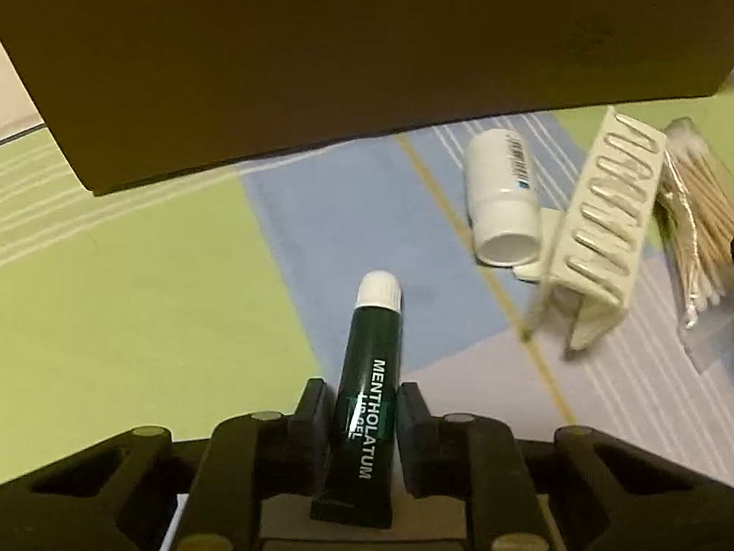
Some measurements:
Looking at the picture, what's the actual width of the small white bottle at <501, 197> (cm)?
about 2.7 centimeters
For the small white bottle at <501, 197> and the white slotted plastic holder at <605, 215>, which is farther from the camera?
the small white bottle
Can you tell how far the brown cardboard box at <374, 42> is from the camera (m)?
about 0.176 meters
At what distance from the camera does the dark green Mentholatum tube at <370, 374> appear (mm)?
about 151 millimeters
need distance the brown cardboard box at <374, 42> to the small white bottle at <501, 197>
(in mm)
about 70 millimeters
